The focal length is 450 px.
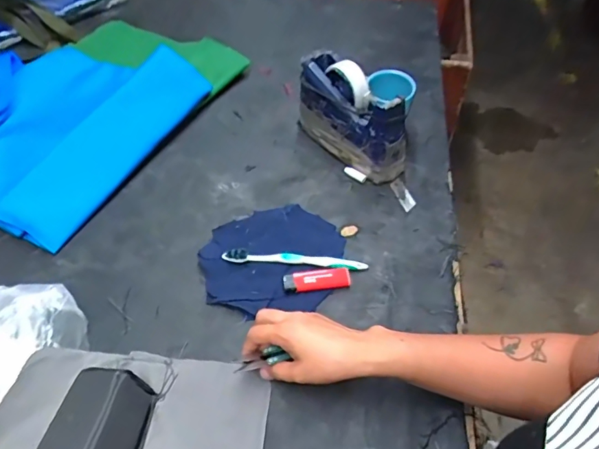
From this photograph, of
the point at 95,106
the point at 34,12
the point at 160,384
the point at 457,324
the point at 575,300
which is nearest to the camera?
the point at 160,384

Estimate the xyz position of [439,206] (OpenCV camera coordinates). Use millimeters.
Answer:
(196, -24, 630)

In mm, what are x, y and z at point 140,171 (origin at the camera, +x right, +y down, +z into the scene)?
(-245, -82, 692)

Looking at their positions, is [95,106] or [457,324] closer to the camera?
[457,324]

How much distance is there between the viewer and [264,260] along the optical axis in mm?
558

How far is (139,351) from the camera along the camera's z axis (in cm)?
49.2

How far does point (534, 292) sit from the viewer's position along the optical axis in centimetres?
149.5

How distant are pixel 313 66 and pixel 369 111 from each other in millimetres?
130

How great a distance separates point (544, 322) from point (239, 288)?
1.329 meters

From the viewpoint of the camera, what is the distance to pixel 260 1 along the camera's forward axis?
3.447ft

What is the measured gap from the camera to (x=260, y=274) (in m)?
0.549

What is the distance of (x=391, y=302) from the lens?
52.7 centimetres

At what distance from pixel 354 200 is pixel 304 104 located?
0.185m

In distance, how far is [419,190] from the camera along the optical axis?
25.67 inches

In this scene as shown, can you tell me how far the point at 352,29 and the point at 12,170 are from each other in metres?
0.701

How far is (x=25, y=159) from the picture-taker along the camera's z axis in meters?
0.692

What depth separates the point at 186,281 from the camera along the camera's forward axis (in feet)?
1.821

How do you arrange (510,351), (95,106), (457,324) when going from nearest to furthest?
(510,351) < (457,324) < (95,106)

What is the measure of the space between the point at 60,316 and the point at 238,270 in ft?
0.685

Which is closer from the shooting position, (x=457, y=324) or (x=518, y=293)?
(x=457, y=324)

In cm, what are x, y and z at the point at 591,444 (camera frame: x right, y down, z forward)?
(14.8, 11.2, 22.6)

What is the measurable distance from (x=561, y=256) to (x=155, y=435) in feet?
5.249

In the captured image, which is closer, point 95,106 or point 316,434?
point 316,434
